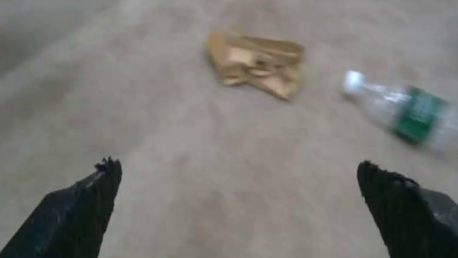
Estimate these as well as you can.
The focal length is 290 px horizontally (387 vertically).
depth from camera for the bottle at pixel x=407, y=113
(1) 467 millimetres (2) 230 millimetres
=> (1) 467 millimetres
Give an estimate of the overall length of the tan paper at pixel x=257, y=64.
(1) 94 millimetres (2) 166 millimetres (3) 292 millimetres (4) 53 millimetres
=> (2) 166 millimetres
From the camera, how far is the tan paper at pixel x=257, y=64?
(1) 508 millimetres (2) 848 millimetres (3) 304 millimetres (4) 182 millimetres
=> (1) 508 millimetres
